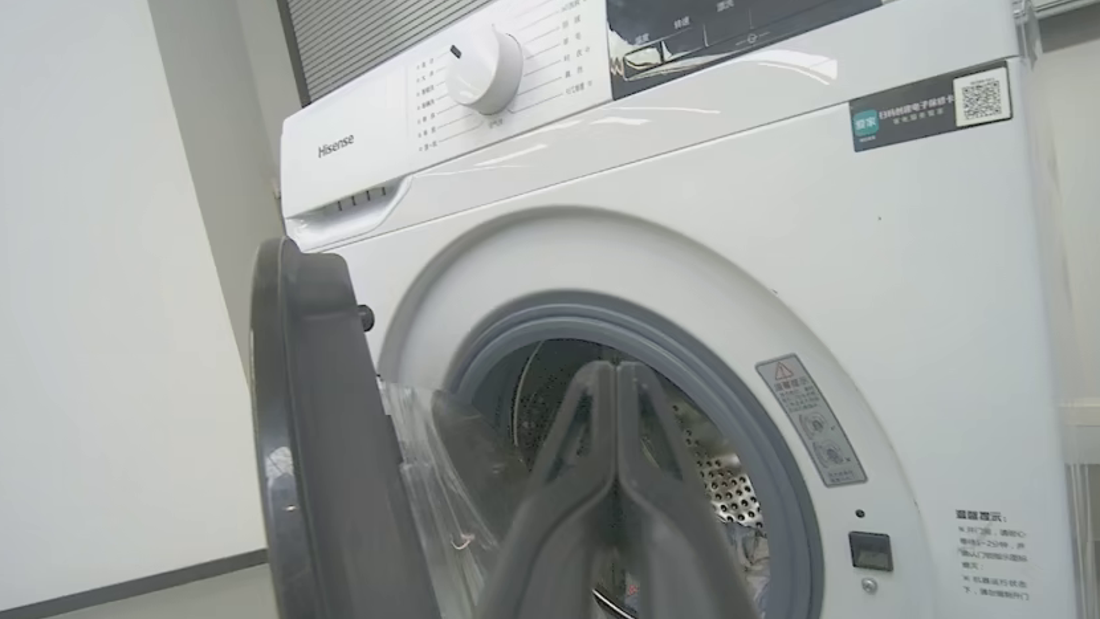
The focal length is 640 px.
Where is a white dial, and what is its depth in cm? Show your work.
Position in the image: (483, 76)
Endpoints: (467, 105), (499, 32)
Apparent size = √((499 - 467)² + (105 - 32)²) = 80 px
Real size ≈ 5.3 cm
Depth = focal length × real size / apparent size = 640 × 5.3 / 80 = 42.4 cm
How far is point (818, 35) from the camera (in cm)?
31.3
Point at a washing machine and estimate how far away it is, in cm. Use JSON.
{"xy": [683, 172], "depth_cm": 36.2}
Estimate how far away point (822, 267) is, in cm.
31.9
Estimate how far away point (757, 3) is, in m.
0.33
